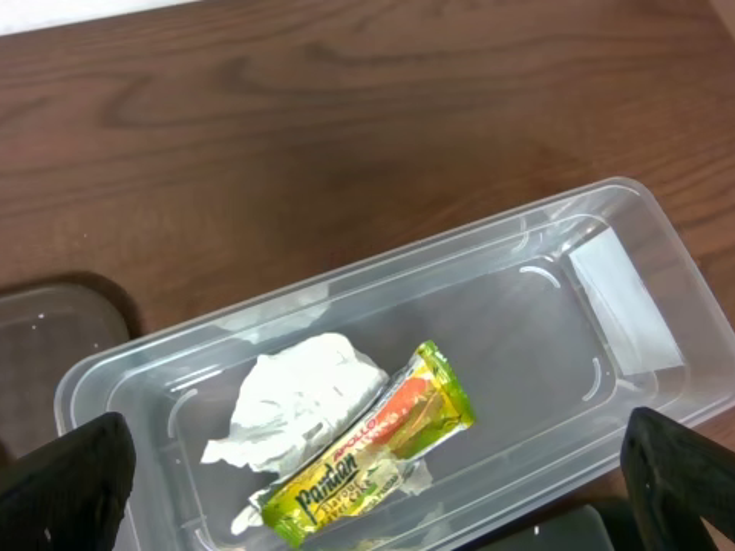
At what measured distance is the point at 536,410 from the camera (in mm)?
337

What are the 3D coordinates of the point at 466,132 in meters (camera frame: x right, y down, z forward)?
(0.079, -0.115, 0.398)

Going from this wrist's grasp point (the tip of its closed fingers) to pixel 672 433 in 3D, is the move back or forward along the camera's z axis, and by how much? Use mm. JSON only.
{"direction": "back", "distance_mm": 17}

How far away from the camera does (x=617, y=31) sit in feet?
1.476

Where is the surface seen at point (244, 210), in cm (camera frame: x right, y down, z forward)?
(-8.9, -4.7, 35.7)

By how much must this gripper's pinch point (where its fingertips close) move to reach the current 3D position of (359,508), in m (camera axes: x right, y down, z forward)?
(-0.005, 0.095, 0.180)

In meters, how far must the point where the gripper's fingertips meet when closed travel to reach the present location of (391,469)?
0.202

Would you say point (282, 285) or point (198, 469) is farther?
point (282, 285)

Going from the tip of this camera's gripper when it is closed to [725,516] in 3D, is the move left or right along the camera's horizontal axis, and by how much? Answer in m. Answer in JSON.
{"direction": "right", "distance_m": 0.047}

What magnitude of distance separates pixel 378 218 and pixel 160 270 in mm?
157

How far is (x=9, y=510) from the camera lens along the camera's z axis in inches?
2.65

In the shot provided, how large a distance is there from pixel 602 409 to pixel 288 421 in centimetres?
21.5

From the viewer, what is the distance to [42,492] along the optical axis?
0.073m

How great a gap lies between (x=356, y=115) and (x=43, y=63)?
0.241 meters

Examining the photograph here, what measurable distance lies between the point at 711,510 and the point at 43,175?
40.7cm

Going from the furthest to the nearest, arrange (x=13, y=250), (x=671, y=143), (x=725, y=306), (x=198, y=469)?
(x=671, y=143) > (x=725, y=306) > (x=13, y=250) > (x=198, y=469)

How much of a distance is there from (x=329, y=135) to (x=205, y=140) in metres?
0.093

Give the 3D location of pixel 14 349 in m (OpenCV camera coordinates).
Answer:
(-0.222, 0.047, 0.310)

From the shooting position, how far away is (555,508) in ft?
1.047

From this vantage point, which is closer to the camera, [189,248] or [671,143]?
[189,248]

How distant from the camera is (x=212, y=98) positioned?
0.381 metres

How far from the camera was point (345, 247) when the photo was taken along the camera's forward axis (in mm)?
357

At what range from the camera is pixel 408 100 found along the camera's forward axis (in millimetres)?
401

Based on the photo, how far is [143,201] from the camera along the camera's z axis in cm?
35.1

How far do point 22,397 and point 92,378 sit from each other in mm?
129

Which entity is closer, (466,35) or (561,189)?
(561,189)

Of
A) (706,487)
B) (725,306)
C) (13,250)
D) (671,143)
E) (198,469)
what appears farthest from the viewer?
(671,143)
